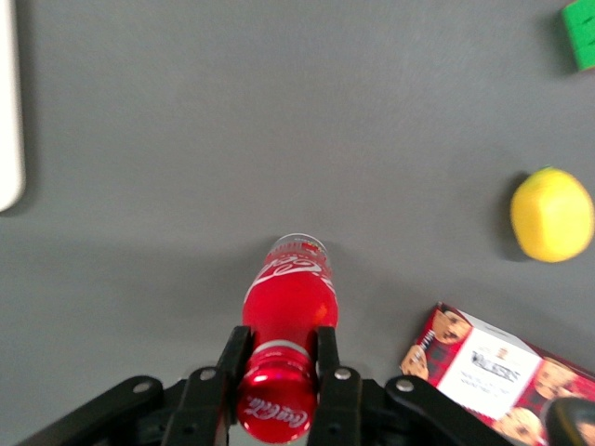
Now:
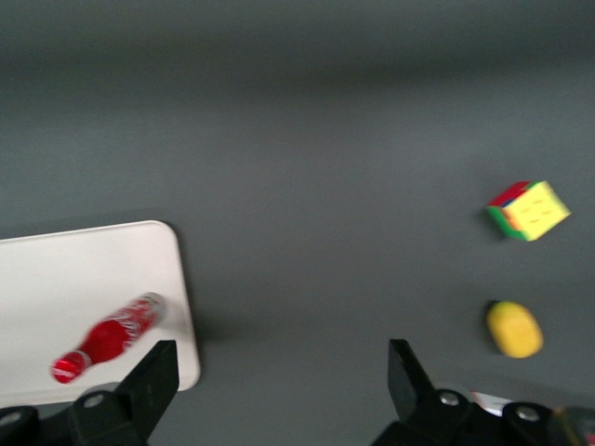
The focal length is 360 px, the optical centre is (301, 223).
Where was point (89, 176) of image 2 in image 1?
out of view
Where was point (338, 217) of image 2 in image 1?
out of view
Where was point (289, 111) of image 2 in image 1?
out of view
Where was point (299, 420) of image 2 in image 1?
[186, 307]
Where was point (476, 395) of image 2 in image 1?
[465, 316]
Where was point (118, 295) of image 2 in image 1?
out of view
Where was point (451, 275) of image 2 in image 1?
[478, 117]
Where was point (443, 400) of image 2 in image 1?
on the gripper
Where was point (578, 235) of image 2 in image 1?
out of view
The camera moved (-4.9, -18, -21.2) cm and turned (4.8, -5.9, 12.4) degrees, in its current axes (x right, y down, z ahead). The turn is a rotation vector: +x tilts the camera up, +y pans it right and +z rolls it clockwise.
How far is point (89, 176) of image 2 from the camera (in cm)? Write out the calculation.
Match in image 1: out of view, so can't triangulate
Estimated depth: about 52.9 cm
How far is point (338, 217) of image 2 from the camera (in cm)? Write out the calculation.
Match in image 1: out of view, so can't triangulate
Estimated depth: about 52.0 cm
